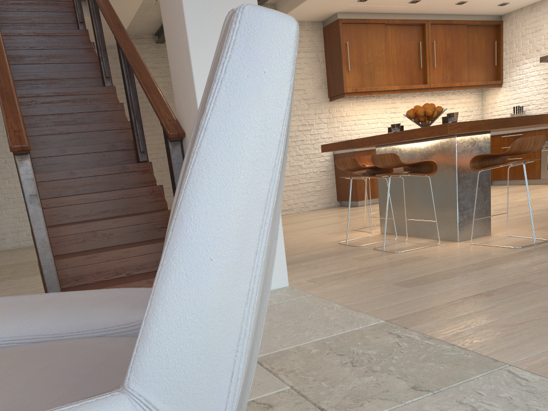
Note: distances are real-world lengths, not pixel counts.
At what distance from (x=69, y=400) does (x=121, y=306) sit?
0.40 metres

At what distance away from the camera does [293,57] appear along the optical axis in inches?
28.9

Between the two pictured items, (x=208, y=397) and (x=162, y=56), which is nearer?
(x=208, y=397)

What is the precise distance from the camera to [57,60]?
5286mm

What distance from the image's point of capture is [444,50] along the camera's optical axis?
28.7 feet

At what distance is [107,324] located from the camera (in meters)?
1.18

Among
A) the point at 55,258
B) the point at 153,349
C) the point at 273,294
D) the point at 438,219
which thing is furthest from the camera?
the point at 438,219

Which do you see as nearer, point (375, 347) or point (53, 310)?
point (53, 310)

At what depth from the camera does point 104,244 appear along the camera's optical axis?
3.55 m

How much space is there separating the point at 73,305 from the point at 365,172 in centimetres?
436

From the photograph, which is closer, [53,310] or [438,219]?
[53,310]

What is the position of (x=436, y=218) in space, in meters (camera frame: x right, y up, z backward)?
(1.39, -0.12, -4.28)

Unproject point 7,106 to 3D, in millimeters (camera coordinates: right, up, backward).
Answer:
(-1589, 577, -3130)

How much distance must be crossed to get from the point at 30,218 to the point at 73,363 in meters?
2.21

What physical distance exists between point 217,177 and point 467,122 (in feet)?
10.8

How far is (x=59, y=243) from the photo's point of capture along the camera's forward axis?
3.42 m

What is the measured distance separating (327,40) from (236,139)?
788 centimetres

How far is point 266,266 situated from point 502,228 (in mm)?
4291

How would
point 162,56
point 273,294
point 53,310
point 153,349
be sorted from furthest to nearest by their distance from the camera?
1. point 162,56
2. point 273,294
3. point 53,310
4. point 153,349

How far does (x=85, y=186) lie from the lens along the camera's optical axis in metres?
3.97

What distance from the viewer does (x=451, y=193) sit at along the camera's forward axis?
13.5 feet

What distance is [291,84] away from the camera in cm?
74

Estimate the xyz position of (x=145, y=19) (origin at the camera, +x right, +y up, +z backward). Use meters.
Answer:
(-1.87, 2.66, -7.86)
